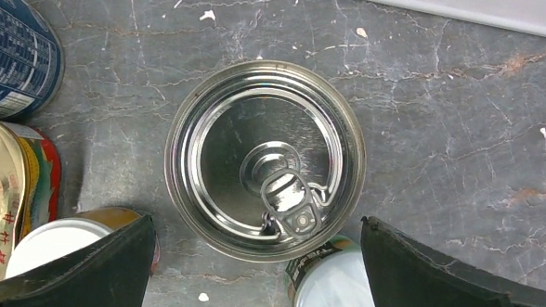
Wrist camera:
Horizontally, the green-label white-lidded can seen at (330, 294) is offset from the gripper to the right.
Horizontally, the tall blue-labelled tin seen at (14, 64) is offset from the gripper to the left.
The along-axis distance from the fingertips to the tall blue-labelled tin seen at (14, 64) works out to 97 mm.
